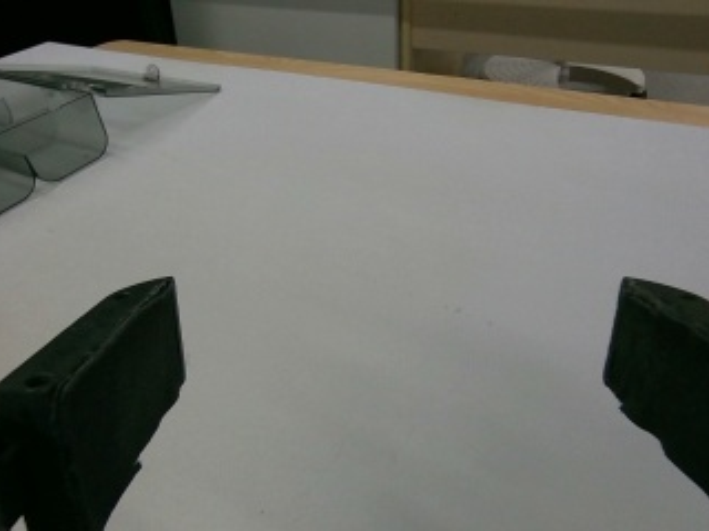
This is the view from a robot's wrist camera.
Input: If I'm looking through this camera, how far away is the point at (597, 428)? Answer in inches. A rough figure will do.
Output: About 7 inches.
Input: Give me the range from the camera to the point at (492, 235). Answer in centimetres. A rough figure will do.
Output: About 25 centimetres.
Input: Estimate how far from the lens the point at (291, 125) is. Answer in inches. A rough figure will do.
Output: About 15 inches.
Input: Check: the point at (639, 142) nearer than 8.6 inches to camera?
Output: No.
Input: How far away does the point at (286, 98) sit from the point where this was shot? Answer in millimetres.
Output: About 419 millimetres.
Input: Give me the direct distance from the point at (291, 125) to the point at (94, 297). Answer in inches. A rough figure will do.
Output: About 8 inches.
